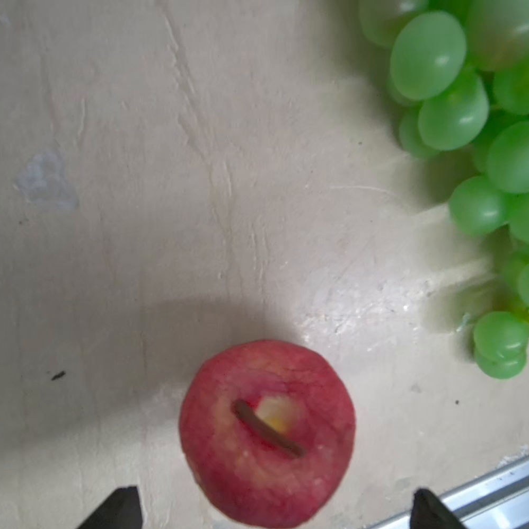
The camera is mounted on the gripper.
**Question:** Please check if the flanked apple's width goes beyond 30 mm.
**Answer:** Yes

